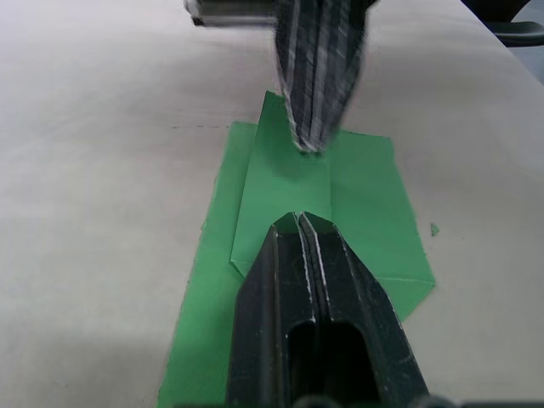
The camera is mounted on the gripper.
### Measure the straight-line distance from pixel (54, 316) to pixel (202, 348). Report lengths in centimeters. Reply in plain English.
They're about 4.1 centimetres apart.

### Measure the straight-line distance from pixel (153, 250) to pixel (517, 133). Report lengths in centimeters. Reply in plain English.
They're about 17.3 centimetres apart.

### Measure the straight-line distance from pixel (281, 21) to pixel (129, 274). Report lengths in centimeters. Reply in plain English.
They're about 9.3 centimetres apart.

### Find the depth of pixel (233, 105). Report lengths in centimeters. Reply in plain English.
The camera is 16.0 centimetres from pixel (233, 105).

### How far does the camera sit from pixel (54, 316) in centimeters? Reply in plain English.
Approximately 8.8 centimetres.

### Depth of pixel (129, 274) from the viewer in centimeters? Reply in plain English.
Looks like 9.7 centimetres.

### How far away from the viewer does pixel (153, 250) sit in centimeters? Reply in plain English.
Around 10.3 centimetres.

